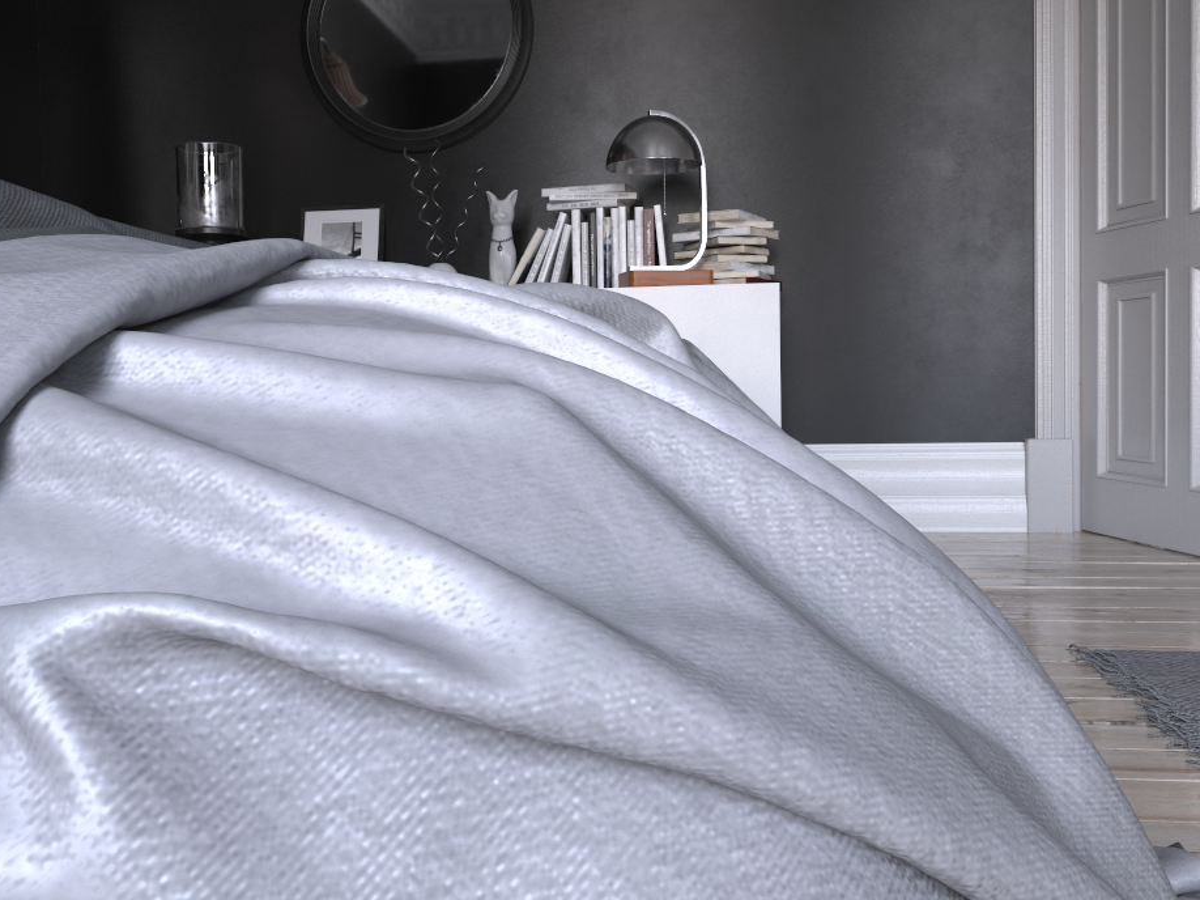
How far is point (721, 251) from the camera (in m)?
4.11
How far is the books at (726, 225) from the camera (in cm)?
413.6
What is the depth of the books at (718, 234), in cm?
411.7
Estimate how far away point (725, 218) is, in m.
4.08
